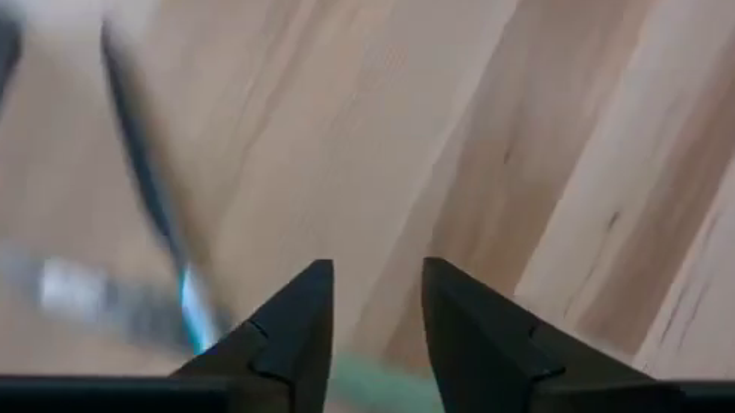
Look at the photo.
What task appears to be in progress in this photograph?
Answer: The gripper appears to be moving over a wooden surface near several blurred objects, but the exact task is unclear.
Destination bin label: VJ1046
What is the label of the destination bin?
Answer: The destination bin label is VJ1046.
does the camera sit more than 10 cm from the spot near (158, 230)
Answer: yes
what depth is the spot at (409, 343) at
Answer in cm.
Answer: It's 17.2 cm away.
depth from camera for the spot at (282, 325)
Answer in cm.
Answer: That's 7.2 cm.
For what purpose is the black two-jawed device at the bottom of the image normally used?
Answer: It is normally used for grasping and holding objects.
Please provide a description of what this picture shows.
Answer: A black two-fingered gripper is positioned above a striped wooden surface, with a blurred slender dark object and a grey item at the left and a green item partly visible behind the gripper.
